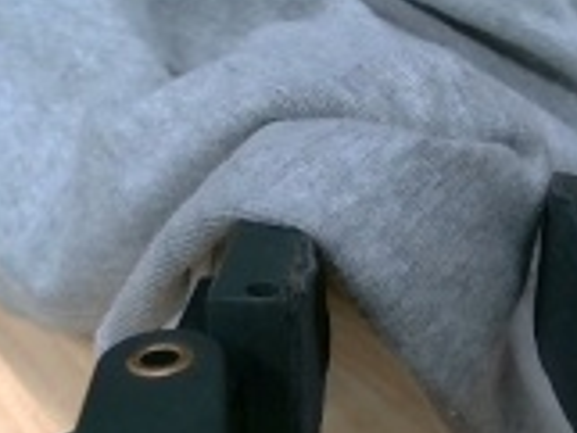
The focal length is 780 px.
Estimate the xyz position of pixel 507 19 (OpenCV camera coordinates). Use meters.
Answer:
(0.055, -0.050, 0.191)

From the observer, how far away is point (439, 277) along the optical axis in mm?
99

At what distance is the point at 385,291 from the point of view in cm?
9.6

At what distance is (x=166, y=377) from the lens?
72 mm

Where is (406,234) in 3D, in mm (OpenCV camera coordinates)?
(15, 2, 99)

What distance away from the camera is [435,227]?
0.101 metres

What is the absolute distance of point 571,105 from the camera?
183 millimetres

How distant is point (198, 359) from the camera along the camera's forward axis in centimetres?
7.4

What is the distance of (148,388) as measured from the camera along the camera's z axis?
0.231 feet

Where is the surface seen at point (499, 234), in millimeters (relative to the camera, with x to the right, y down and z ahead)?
(29, 2, 105)

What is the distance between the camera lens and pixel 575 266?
8.9cm

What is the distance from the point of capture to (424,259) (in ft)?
0.324
